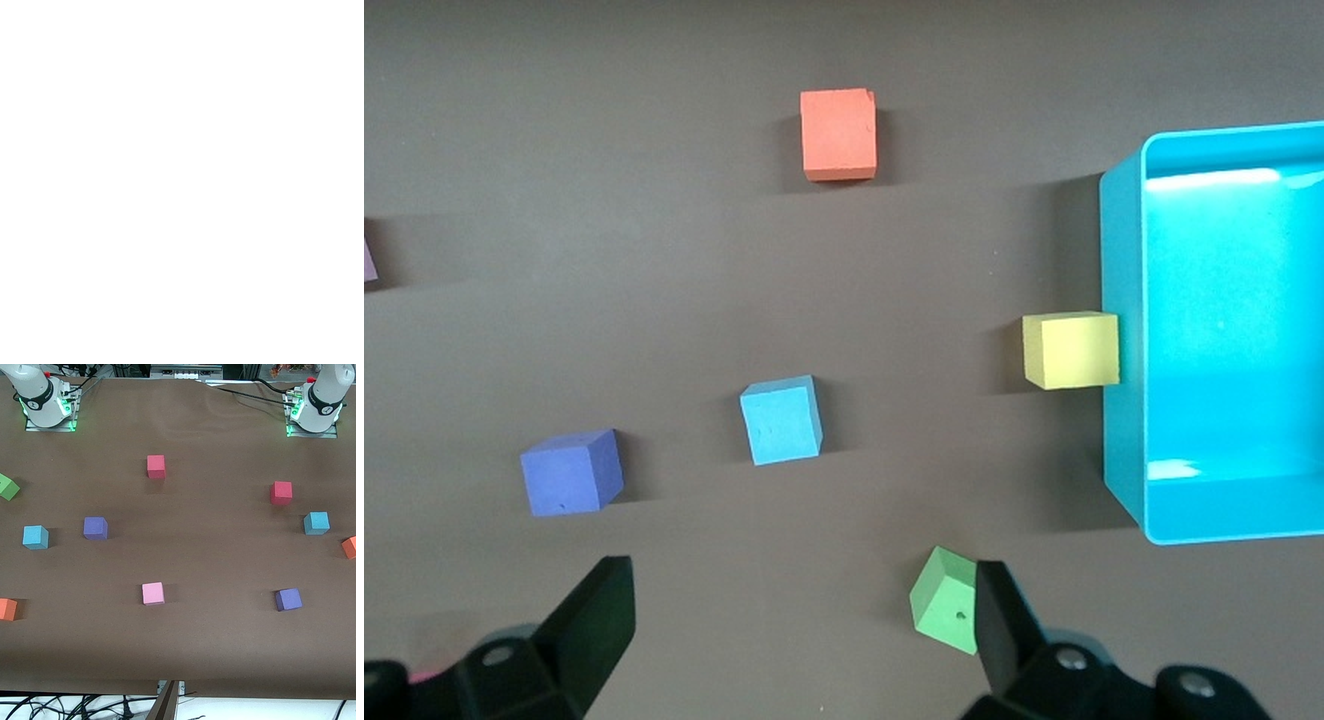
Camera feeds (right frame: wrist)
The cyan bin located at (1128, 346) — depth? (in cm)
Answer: 47.9 cm
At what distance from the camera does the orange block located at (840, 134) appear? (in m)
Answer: 0.460 m
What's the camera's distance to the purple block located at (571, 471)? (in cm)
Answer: 50.8 cm
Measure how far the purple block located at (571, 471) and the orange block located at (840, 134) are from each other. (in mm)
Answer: 368 mm
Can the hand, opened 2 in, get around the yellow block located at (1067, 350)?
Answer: no
